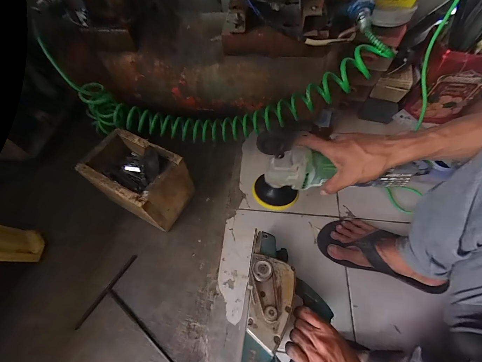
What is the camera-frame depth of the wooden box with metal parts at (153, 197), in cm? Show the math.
Edges: (94, 146), (187, 204)
Physical size parallel to the image plane ≈ 26.8 cm
Size in pixels = √((187 - 94)² + (204 - 146)²) = 110 px
Focal length ≈ 220 px
Distance = focal length × physical size / size in pixels = 220 × 26.8 / 110 = 53.6 cm
